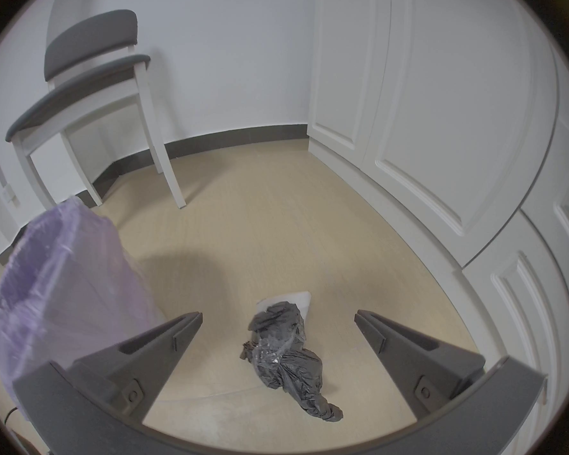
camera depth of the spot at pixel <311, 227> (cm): 43
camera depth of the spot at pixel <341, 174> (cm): 61
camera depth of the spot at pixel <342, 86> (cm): 44
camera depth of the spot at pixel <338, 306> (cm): 29
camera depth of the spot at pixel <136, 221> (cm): 42
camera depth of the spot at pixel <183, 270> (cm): 32
